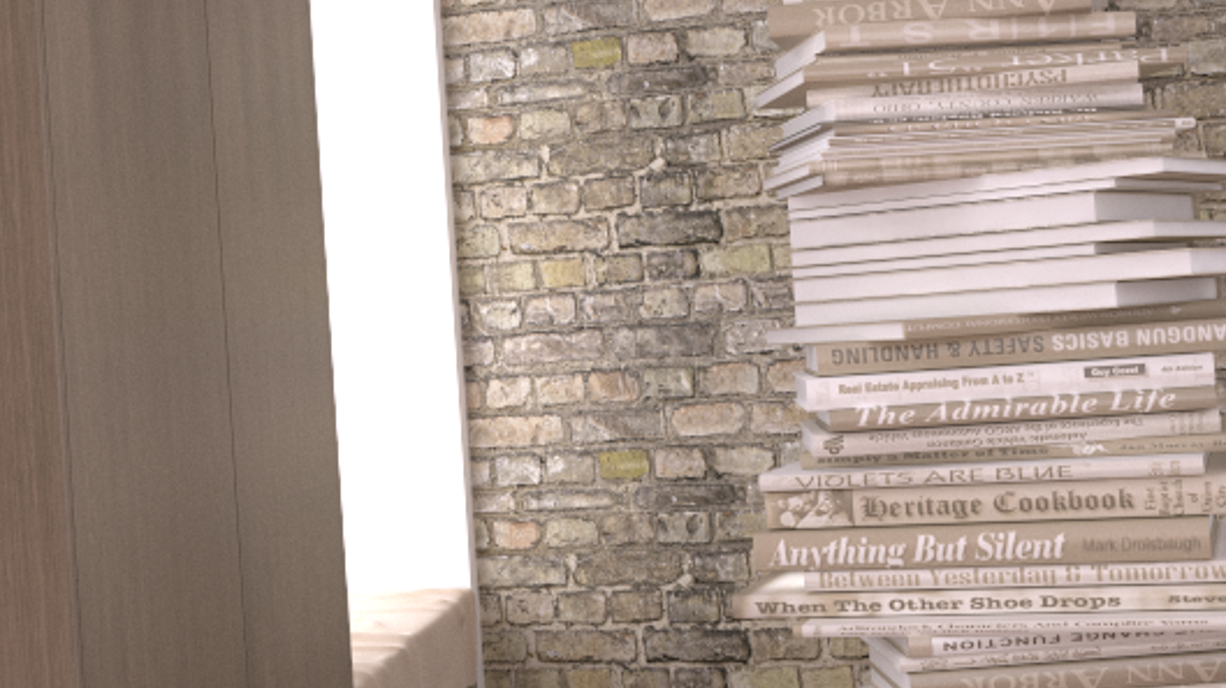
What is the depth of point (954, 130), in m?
2.574
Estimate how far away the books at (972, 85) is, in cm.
257.4
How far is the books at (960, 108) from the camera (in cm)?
258.8
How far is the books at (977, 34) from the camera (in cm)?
257.3
